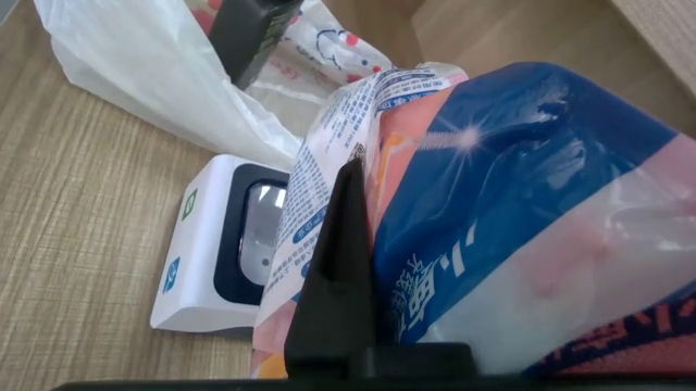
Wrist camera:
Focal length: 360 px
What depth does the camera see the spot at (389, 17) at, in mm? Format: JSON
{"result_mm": 629}

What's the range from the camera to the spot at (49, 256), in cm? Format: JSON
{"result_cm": 17.8}

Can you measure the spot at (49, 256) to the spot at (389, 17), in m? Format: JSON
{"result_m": 0.609}

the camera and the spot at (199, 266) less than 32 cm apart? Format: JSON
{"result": true}

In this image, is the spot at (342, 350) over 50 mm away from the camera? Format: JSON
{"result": true}

